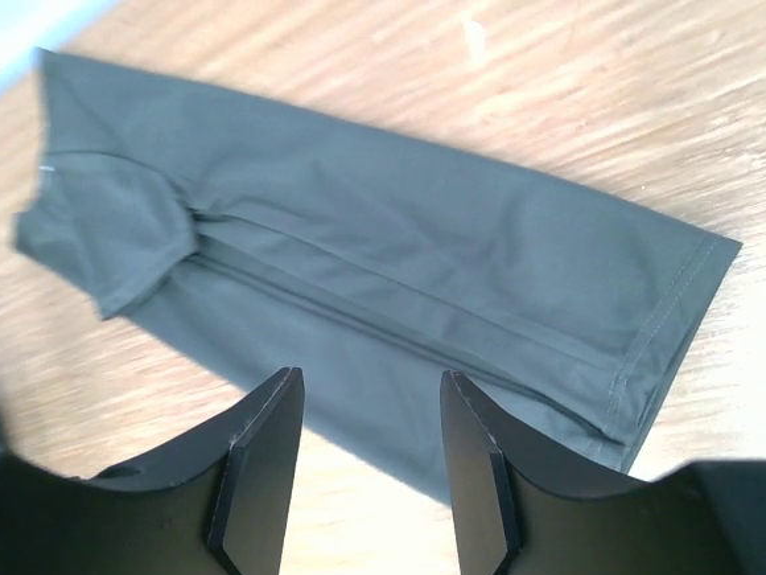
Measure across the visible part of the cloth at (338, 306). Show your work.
True size ≈ 20.9 cm
Endpoints: (306, 403), (396, 135)
Size in pixels = √((396 − 306)² + (403 − 135)²) = 283 px
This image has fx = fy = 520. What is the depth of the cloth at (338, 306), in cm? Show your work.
Distance from the camera = focal length × true size ÷ size in pixels = 520 × 20.9 ÷ 283 = 38.4 cm
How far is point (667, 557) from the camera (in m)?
0.039
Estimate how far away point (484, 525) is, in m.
0.088
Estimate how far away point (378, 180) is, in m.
0.365
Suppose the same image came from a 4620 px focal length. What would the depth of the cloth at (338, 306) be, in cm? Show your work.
Distance from the camera = focal length × true size ÷ size in pixels = 4620 × 20.9 ÷ 283 = 341.2 cm
